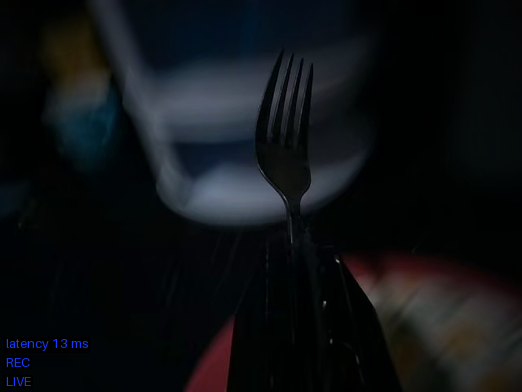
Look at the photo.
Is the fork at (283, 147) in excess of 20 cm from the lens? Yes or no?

No

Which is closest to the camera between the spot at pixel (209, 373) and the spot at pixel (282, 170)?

spot at pixel (282, 170)

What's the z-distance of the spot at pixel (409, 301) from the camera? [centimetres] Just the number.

19.3

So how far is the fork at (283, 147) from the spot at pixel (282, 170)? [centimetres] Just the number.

1.1

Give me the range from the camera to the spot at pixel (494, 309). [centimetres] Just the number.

18.0

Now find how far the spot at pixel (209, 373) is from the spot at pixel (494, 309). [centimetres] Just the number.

15.8

